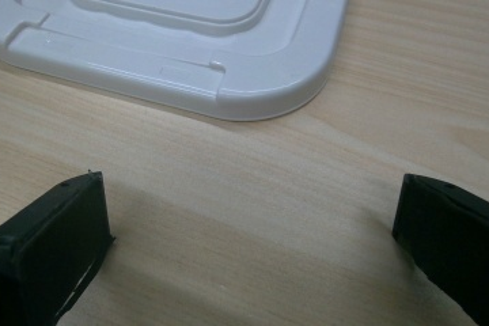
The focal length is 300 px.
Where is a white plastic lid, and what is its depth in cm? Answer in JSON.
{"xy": [227, 59], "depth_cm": 11.6}
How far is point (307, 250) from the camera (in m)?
0.095
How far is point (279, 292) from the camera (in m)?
0.089
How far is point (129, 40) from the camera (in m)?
0.127
